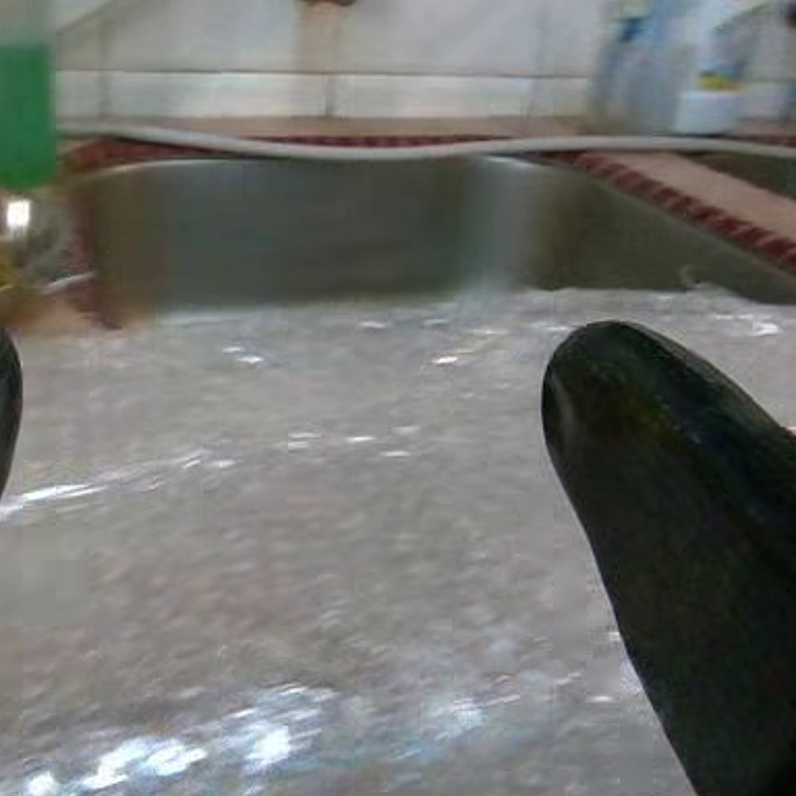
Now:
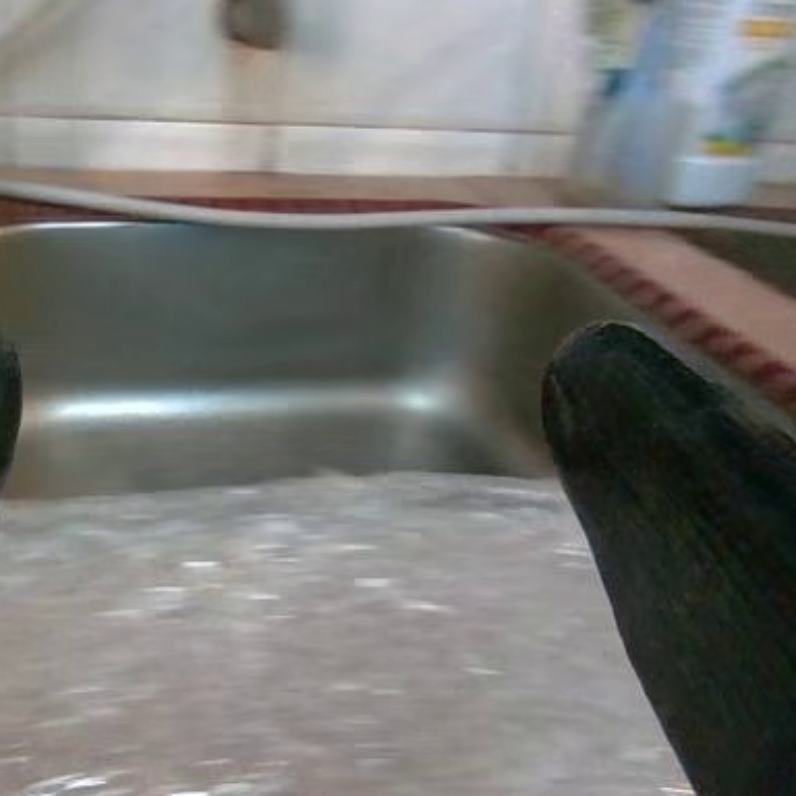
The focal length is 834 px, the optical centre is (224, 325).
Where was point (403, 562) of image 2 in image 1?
hidden
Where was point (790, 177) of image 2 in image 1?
[763, 109]
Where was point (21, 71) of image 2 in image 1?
[123, 30]
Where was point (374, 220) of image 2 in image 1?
[433, 151]
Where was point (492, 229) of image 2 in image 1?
[530, 156]
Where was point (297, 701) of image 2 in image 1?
hidden
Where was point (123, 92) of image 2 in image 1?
[209, 47]
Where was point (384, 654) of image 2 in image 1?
hidden
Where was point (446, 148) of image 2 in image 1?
[479, 91]
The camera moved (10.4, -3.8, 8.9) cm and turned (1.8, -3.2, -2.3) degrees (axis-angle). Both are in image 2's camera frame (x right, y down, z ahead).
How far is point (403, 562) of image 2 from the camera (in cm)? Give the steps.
In image 1: hidden, so can't triangulate
Depth by eye ≈ 20.4 cm
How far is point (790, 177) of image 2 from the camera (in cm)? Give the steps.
In image 1: (763, 109)
Lens distortion: too large to triangulate
Depth by eye ≈ 68.1 cm
